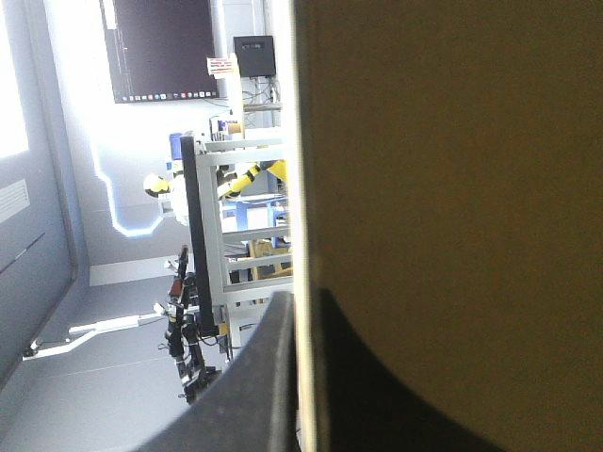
How far does the camera sit from the spot at pixel (212, 230)?
Answer: Around 2.13 m
I need to know which is nearer the camera, the spot at pixel (48, 390) or the spot at pixel (123, 265).
Answer: The spot at pixel (48, 390)
How much farther into the scene does the spot at pixel (261, 218) lie than the spot at pixel (39, 303)?
Answer: Around 0.84 m
Q: distance between the spot at pixel (208, 83) and the spot at pixel (261, 218)?
Answer: Around 1.64 m
whats closer to the camera the spot at pixel (16, 284) or the spot at pixel (208, 83)
Answer: The spot at pixel (16, 284)
What is the direct line distance between the spot at pixel (48, 390) and the spot at pixel (123, 265)?
Answer: Around 1.62 m
